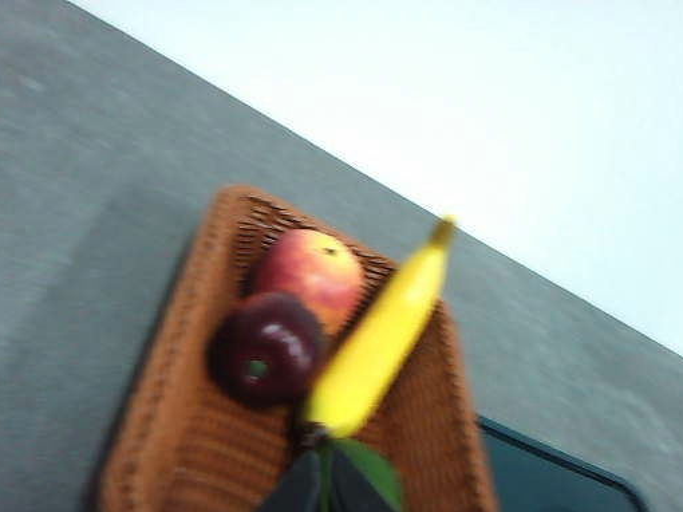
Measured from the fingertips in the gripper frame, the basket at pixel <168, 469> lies 73 mm to the left, 91 mm down and 134 mm forward.
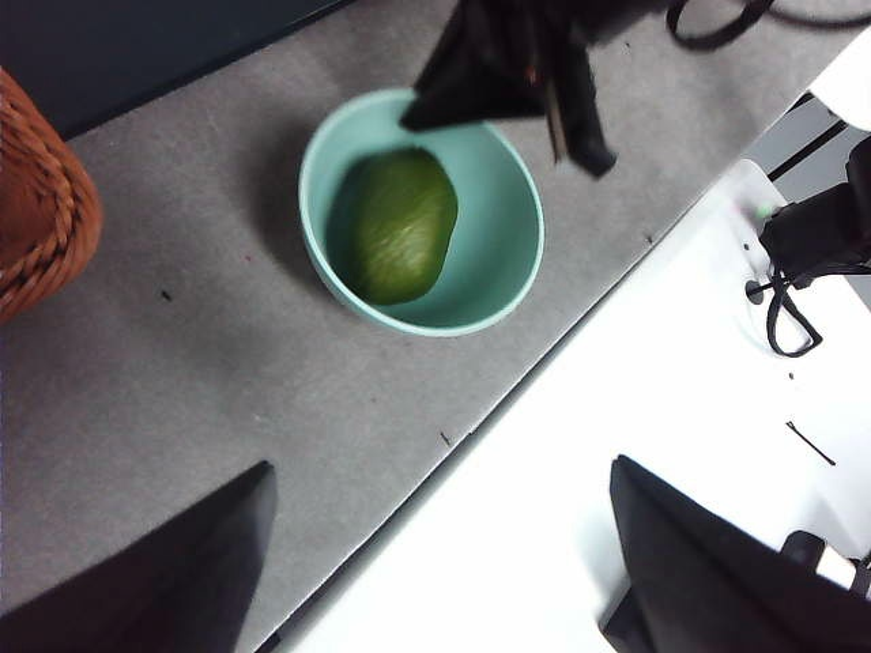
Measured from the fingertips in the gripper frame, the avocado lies 25 mm to the left, 13 mm up and 190 mm forward.
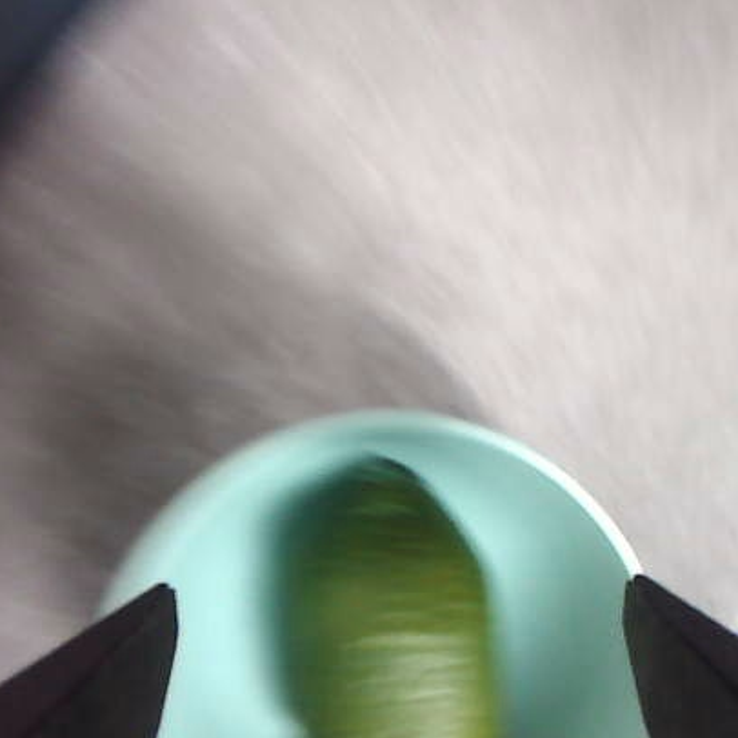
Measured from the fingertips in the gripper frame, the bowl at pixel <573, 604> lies 40 mm to the right, 44 mm down and 65 mm forward.
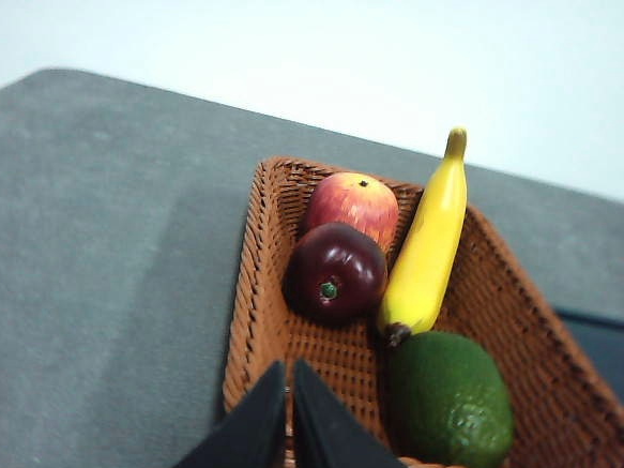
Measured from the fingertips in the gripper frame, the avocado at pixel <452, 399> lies 74 mm to the right, 69 mm down and 82 mm forward.
